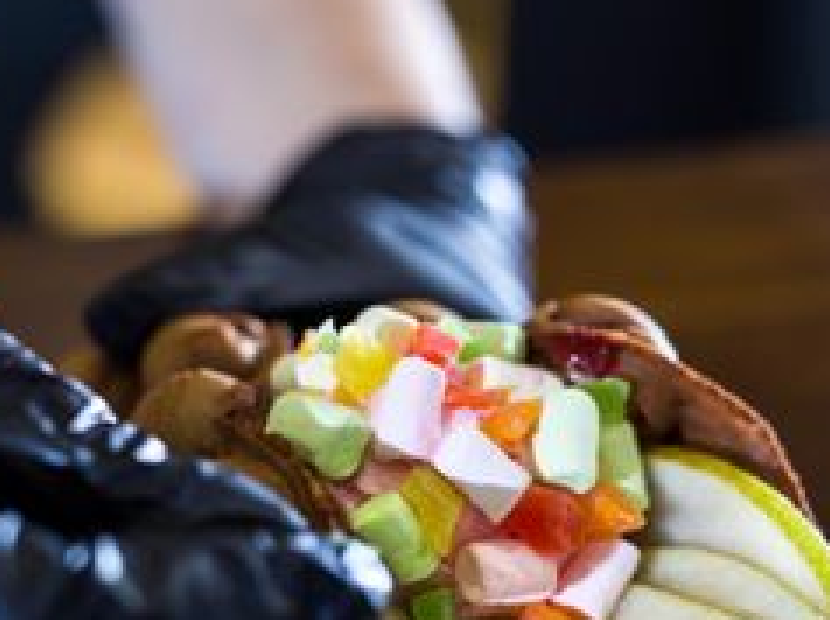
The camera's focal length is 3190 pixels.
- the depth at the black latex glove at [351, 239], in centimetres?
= 69.5
